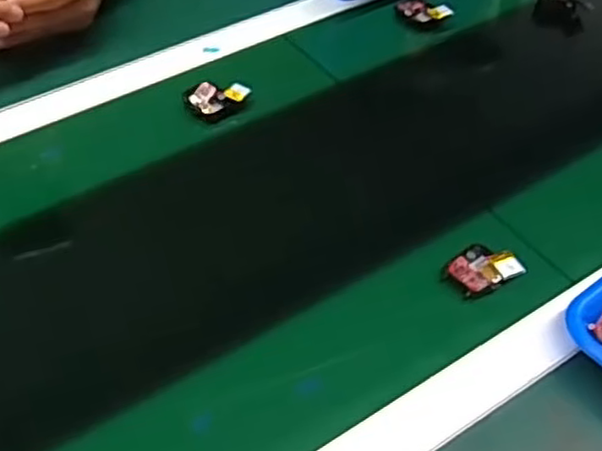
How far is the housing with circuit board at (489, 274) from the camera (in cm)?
51.1
